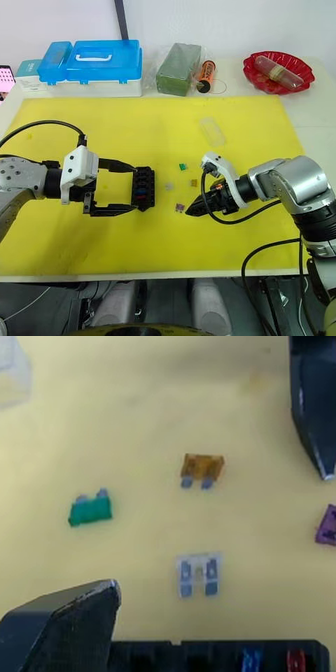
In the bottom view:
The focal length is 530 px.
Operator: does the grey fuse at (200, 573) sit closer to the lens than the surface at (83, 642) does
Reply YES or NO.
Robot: NO
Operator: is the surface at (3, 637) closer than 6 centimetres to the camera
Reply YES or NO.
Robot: NO
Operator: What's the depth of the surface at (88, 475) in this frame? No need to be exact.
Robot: 27 centimetres
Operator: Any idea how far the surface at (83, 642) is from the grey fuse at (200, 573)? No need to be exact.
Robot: 13 centimetres
